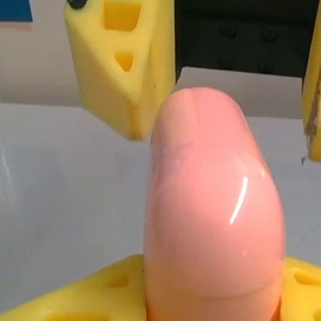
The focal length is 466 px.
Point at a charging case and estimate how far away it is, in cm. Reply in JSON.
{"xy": [212, 252], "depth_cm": 6.0}
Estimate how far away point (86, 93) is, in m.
0.129
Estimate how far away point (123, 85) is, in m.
0.112
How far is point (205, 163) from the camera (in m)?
0.067
